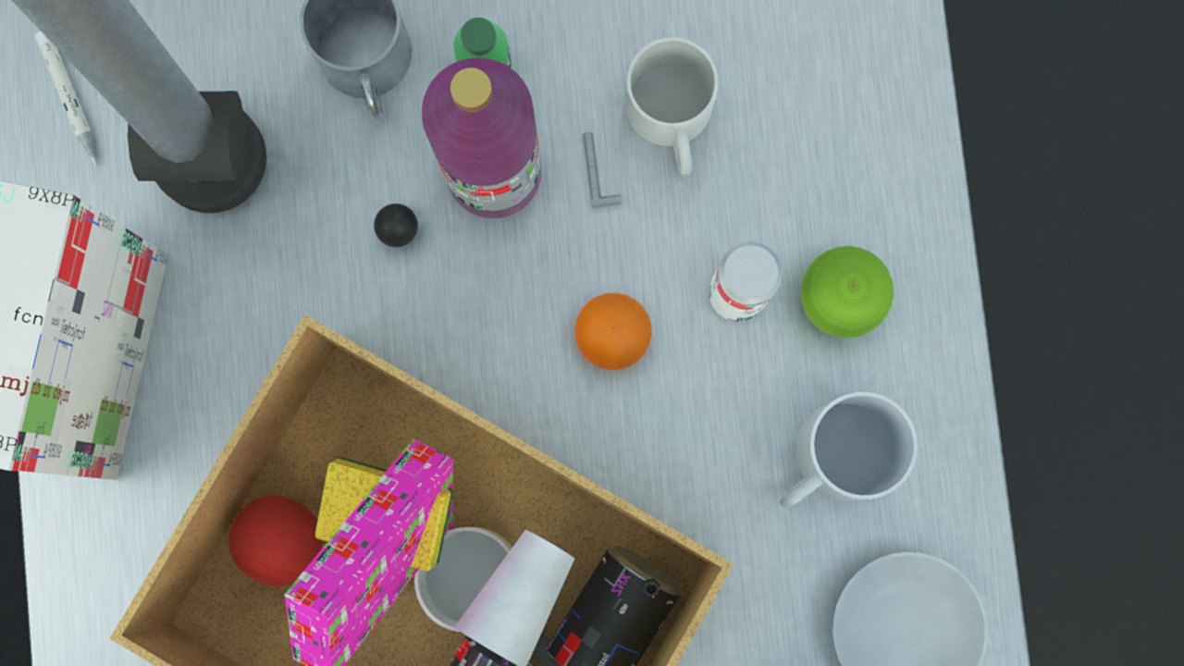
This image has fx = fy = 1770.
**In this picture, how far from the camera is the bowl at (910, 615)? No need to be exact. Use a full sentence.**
The bowl at (910, 615) lies at roughly 5 feet from the camera.

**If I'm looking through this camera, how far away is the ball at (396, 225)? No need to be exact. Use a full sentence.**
The distance from the camera to the ball at (396, 225) is 5 feet.

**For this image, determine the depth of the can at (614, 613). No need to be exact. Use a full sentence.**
The camera sees the can at (614, 613) at a depth of 5 feet.

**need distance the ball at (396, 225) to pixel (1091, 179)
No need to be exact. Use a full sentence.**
The direct distance between the ball at (396, 225) and pixel (1091, 179) works out to 4 feet.

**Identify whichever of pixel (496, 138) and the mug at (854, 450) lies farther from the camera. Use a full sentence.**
Of pixel (496, 138) and the mug at (854, 450), the one with the larger depth is the mug at (854, 450).

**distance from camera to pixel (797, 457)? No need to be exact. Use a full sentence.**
The estimated depth of pixel (797, 457) from the camera is 5 feet.

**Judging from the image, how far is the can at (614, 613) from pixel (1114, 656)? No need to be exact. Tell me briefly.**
The can at (614, 613) and pixel (1114, 656) are 4 feet apart.

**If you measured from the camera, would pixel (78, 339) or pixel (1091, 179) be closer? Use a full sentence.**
Checking pixel (78, 339) against pixel (1091, 179), the one with less depth is pixel (78, 339).

